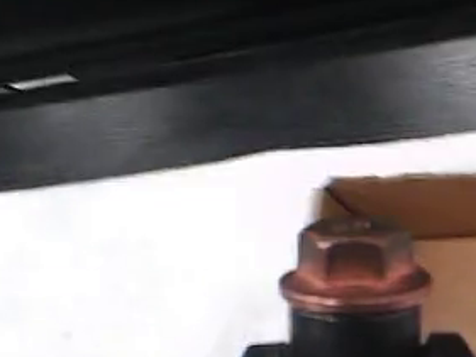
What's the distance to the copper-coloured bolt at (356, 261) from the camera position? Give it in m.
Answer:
0.107
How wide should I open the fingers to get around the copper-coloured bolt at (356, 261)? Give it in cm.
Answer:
1.6
